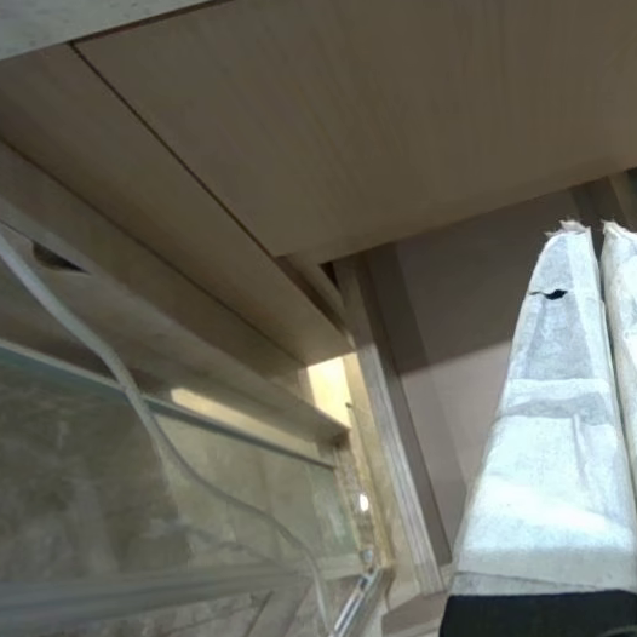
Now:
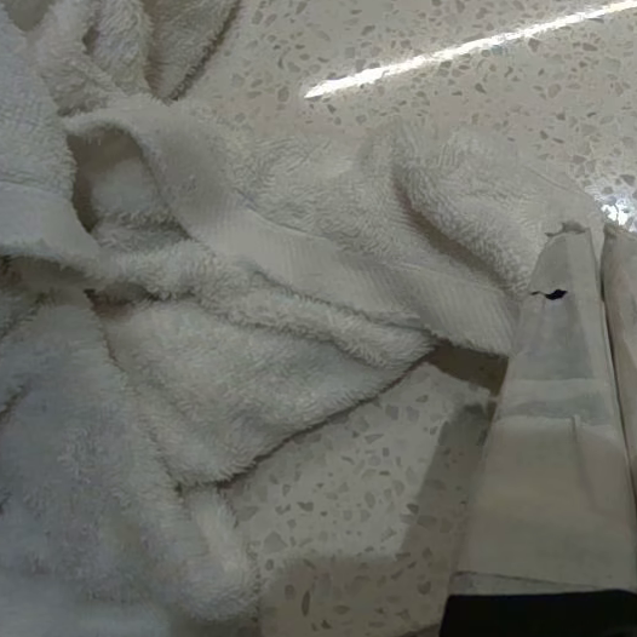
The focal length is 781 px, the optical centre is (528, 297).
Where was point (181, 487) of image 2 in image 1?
out of view
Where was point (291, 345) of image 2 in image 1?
out of view
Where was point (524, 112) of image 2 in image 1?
out of view
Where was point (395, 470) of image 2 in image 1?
out of view
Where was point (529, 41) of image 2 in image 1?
out of view
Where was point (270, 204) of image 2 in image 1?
out of view
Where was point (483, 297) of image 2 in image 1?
out of view
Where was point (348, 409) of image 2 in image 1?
out of view
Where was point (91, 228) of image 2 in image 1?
out of view
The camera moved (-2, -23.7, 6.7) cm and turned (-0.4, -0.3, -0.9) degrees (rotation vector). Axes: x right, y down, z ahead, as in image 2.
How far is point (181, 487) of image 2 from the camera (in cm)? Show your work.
Match in image 1: out of view, so can't triangulate
Estimated depth ≈ 19.7 cm
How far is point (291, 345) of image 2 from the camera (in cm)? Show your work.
Match in image 1: out of view, so can't triangulate
Estimated depth ≈ 20.3 cm
